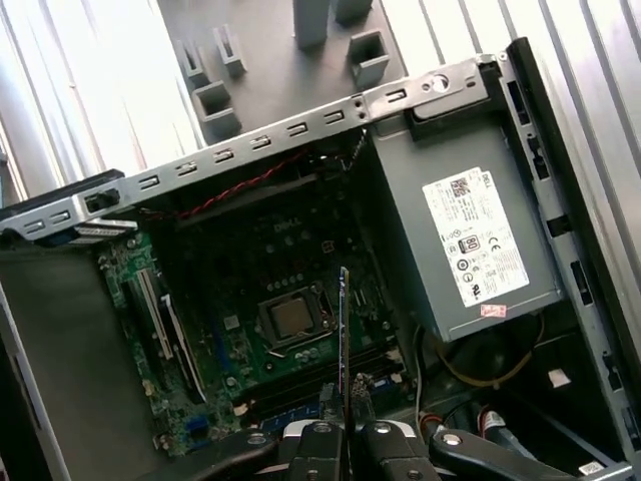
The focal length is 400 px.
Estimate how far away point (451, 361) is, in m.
0.390
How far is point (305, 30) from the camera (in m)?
0.359
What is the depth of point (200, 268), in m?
0.377
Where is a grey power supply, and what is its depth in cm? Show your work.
Position in the image: (461, 230)
Endpoints: (429, 138), (488, 326)
Apparent size = √((488 − 429)² + (326 − 138)²) = 197 px
True size ≈ 11.9 cm
Depth = focal length × true size ÷ apparent size = 400 × 11.9 ÷ 197 = 24.2 cm
